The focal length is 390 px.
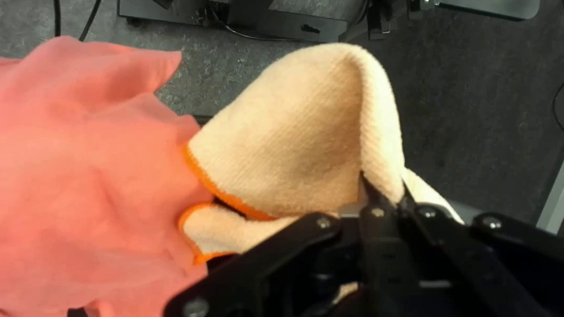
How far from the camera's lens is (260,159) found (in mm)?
172

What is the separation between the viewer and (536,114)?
1.32 metres

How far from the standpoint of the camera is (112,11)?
1.06 meters

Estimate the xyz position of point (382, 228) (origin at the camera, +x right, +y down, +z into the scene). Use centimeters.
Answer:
(3.0, 2.1, 11.6)

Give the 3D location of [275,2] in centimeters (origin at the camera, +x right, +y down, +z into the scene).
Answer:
(-1.8, -45.3, 111.6)

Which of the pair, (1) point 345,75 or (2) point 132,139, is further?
(2) point 132,139

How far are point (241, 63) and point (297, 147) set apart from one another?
1013 mm

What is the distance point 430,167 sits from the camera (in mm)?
1276

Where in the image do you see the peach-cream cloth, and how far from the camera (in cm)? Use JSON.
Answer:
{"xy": [293, 130], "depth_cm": 16.4}

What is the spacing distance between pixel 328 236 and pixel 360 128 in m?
0.06

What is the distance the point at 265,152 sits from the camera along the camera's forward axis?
0.559ft

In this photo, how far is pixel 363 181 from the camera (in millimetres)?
155

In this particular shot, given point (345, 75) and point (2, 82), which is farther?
point (2, 82)

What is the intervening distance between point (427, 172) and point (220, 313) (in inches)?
50.83

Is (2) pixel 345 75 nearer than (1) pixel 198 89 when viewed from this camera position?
Yes

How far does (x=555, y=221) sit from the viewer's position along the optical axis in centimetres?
125.0

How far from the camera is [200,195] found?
187mm

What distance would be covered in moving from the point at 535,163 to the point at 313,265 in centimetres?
151.6
